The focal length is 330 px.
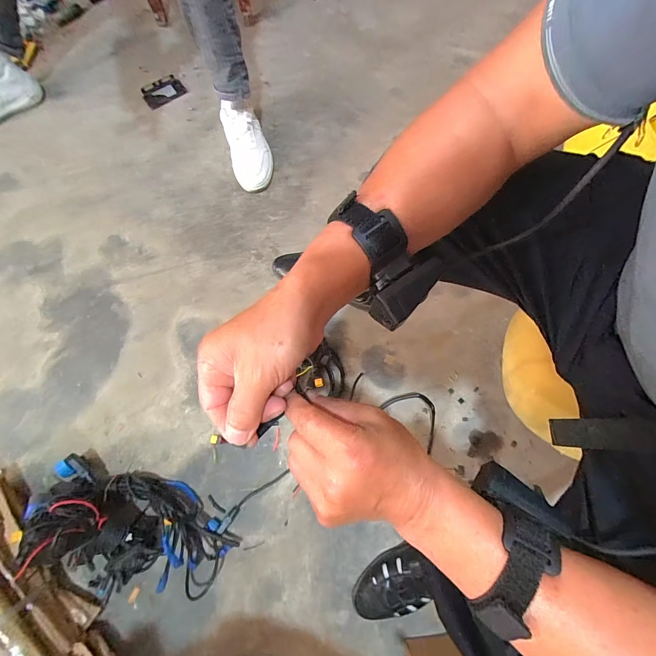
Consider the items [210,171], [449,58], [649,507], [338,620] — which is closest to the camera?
[649,507]

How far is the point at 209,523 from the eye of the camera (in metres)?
0.641

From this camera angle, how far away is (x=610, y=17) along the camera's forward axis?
17.3 cm

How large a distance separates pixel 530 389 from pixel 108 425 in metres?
0.817

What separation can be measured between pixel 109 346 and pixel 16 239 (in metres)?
0.394

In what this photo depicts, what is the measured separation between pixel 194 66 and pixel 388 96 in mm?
564

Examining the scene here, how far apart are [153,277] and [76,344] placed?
0.226m

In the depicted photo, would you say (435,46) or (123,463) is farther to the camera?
(435,46)

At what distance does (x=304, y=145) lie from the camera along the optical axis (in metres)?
0.898

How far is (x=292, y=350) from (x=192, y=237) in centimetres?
71.0

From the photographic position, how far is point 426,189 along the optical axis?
0.250 m

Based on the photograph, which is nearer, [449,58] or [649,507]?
[649,507]

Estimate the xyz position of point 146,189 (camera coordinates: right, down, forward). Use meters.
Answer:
(-0.473, -0.360, 0.859)

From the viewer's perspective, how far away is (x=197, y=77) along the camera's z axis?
944 millimetres

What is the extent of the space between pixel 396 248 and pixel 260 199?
0.684 meters

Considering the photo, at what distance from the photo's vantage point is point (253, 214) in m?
0.838

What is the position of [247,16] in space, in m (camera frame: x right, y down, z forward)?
(-0.237, -0.913, 0.966)

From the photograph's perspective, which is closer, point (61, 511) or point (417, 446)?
point (417, 446)

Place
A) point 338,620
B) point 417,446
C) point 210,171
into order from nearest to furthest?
point 417,446, point 338,620, point 210,171

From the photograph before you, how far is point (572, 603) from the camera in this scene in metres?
0.202

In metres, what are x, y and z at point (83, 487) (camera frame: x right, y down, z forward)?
(-0.467, 0.304, 0.630)

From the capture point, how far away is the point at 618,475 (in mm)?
320

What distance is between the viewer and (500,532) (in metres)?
0.226
